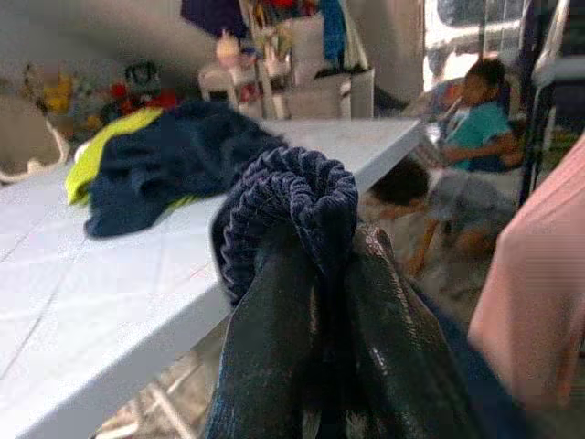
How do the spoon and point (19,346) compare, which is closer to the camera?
Spoon not visible
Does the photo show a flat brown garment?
No
Is there a dark navy ribbed knit garment in this image?
Yes
Which is the more faraway one, point (488,304) or point (379,164)?
Point (379,164)
Which is the more faraway one, point (155,112) or point (252,294)?
Point (155,112)
